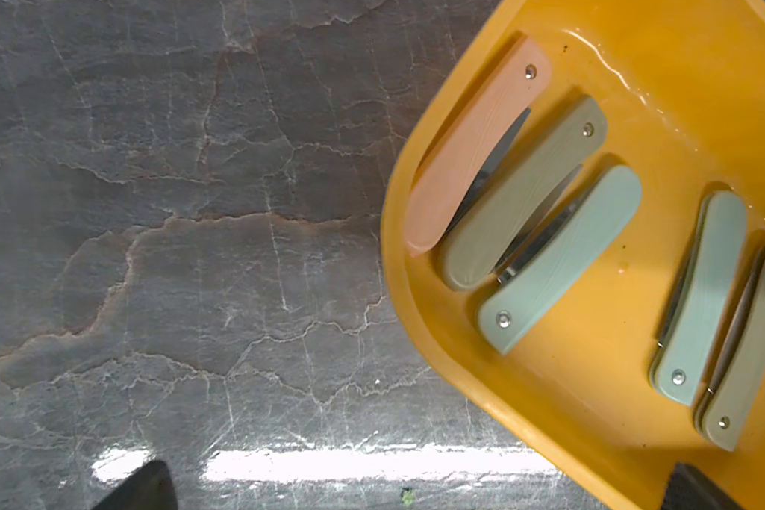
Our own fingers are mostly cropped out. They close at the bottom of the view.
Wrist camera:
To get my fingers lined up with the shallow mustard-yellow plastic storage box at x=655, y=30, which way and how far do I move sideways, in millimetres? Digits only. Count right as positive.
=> +105
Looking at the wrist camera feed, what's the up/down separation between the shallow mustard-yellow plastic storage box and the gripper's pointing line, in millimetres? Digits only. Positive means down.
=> -55
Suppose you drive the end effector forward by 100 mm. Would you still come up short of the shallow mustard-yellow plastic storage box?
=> Yes.
